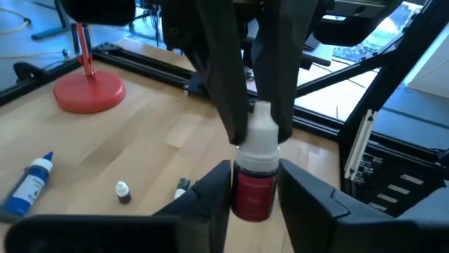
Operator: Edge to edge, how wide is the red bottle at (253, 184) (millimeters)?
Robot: ~18 mm
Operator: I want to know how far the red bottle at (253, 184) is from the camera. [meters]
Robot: ~0.092 m
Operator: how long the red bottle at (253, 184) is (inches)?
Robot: ~2.0 in
